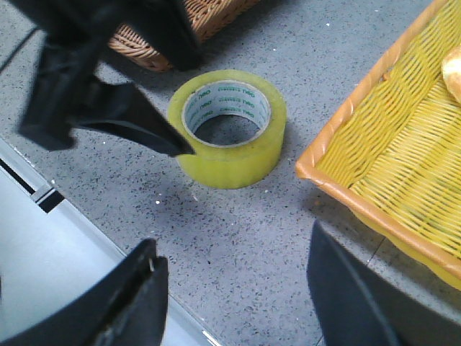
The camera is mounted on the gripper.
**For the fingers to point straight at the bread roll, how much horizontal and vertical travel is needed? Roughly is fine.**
right: 220 mm, up: 42 mm

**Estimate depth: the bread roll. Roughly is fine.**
approx. 359 mm

